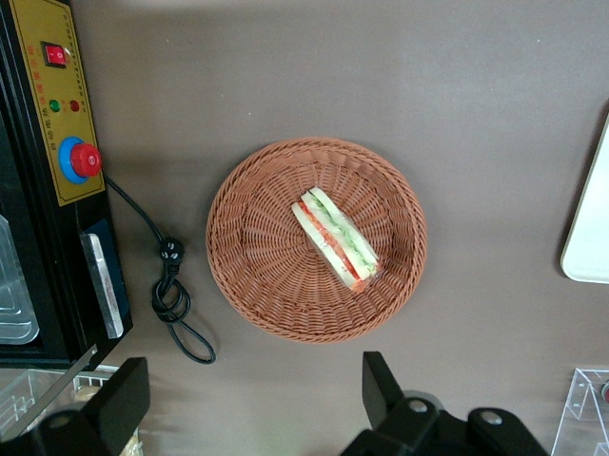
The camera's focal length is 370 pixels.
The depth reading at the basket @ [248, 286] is 0.545 meters.
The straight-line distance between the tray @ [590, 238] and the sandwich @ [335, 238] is 0.374 meters.
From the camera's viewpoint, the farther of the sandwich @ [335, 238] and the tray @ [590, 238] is the tray.
